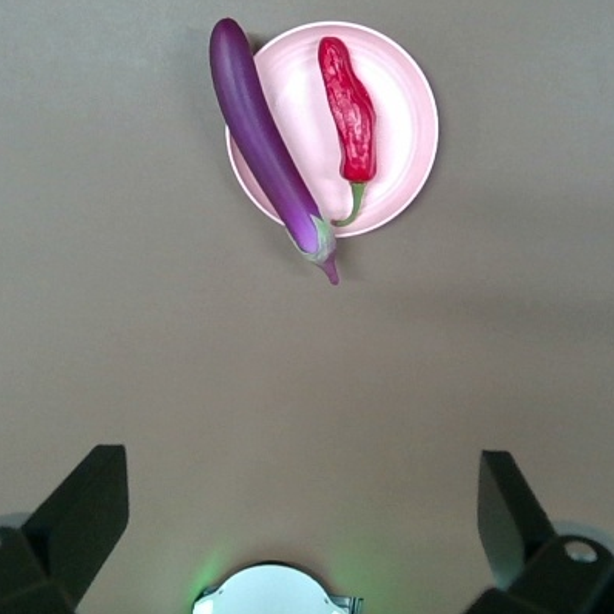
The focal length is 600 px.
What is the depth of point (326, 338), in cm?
63.6
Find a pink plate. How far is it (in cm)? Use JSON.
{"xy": [406, 128], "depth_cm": 57.4}
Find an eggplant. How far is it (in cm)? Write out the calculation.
Location: (241, 99)
Opposite edges: (213, 28), (319, 268)
Size in the image = sqrt((319 - 213)^2 + (268 - 28)^2) = 262 px
Real size ≈ 22.9 cm
Distance from the camera = focal length * real size / size in the image = 600 * 22.9 / 262 = 52.4 cm
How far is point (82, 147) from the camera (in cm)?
58.8
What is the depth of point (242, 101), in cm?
51.1
